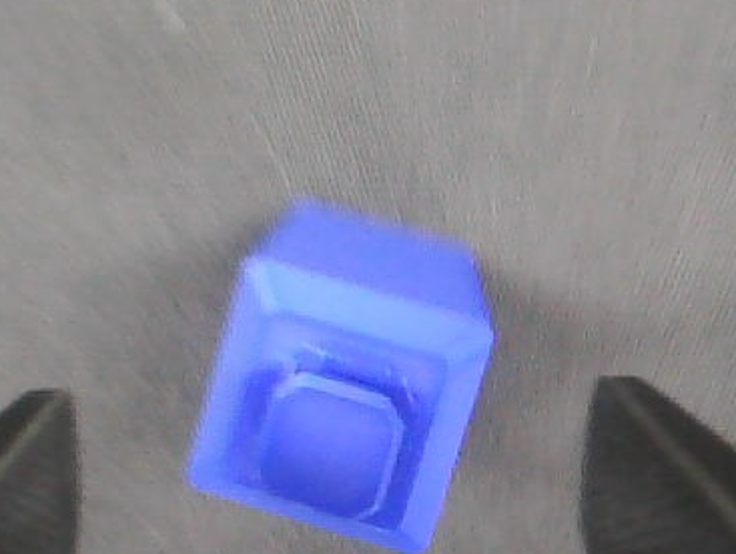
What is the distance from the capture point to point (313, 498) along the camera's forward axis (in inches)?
5.96

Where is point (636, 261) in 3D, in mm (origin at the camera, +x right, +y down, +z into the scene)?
(60, -4, 227)

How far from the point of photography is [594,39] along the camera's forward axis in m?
0.217

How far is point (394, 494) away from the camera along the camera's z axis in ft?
0.540

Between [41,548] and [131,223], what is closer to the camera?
[41,548]

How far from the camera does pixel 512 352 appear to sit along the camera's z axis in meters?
0.234

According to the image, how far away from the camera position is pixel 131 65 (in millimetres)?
225

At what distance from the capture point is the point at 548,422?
237mm

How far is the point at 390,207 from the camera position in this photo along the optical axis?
0.228m

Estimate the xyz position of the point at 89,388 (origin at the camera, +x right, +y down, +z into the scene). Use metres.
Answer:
(-0.068, 0.027, 0.243)

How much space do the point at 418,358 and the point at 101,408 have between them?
4.57 inches

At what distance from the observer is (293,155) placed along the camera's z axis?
0.744 ft

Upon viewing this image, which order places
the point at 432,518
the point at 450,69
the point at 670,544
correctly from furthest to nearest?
the point at 450,69, the point at 432,518, the point at 670,544

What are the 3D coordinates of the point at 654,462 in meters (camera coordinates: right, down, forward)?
(0.029, 0.019, 0.104)

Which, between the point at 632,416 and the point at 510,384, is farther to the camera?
the point at 510,384

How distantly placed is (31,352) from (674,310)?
0.499 ft

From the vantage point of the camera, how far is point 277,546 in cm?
25.0

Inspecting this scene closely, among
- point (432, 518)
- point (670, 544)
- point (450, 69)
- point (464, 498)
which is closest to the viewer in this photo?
point (670, 544)

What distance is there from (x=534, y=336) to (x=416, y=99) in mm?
61

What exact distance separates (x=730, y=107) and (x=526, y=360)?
7.2cm

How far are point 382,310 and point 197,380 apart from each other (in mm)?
99

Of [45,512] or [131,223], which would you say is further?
[131,223]

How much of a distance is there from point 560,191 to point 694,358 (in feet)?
0.160
